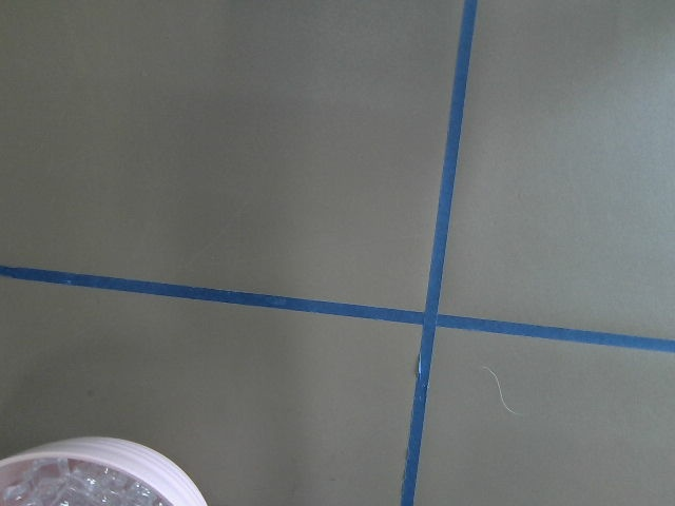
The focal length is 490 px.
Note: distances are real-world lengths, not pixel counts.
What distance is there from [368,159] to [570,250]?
6.85 inches

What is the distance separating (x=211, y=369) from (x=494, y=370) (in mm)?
225

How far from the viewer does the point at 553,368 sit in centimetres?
38.9

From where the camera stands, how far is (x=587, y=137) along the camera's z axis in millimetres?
380

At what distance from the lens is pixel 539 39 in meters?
0.376

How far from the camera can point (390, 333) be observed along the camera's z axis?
0.387 m

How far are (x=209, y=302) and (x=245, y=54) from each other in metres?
0.195

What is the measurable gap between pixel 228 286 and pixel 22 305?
164mm

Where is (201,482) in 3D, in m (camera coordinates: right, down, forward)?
(-0.110, 0.187, 0.393)

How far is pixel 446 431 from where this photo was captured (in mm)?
391

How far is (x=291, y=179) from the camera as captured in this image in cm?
38.1

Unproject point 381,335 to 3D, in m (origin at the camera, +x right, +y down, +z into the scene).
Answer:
(0.034, 0.067, 0.387)

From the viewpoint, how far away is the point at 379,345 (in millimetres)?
388

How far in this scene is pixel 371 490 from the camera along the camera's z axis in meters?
0.394

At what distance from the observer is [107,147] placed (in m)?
0.380

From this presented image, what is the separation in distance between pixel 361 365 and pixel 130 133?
25.7cm

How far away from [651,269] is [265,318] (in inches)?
12.12

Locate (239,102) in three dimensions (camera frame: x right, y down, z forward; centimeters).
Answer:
(-7.7, -11.5, 37.8)
